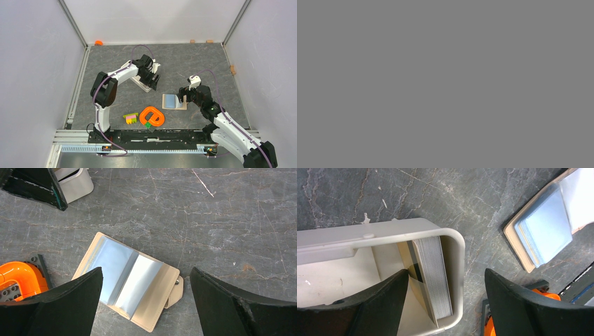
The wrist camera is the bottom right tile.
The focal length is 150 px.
depth reading for the white tray at (456, 245): 4.2 inches.
lens-to-spot at (504, 290) distance: 3.8 inches.
the spot at (397, 217) depth: 5.6 inches.
camera range to the spot at (508, 321): 3.6 inches.
the spot at (333, 185) observed depth: 4.6 inches.
the spot at (316, 255) depth value: 3.0 inches.
depth at the spot at (381, 289): 3.6 inches.
the spot at (540, 176) depth from viewpoint: 6.8 inches.
